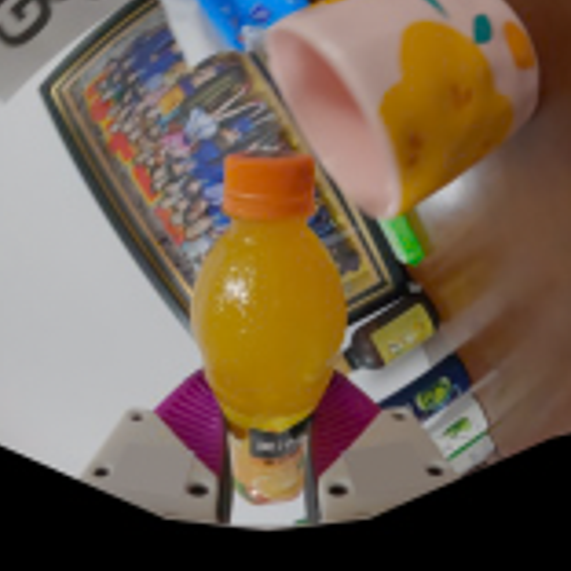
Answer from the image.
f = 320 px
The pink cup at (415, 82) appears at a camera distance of 0.072 m.
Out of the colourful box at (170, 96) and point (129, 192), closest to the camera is the colourful box at (170, 96).
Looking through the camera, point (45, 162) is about 0.447 m away.
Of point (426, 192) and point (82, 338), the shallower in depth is point (426, 192).
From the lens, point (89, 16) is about 0.211 m away.
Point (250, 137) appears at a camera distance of 0.397 m.
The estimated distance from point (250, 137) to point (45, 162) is 0.415 m.
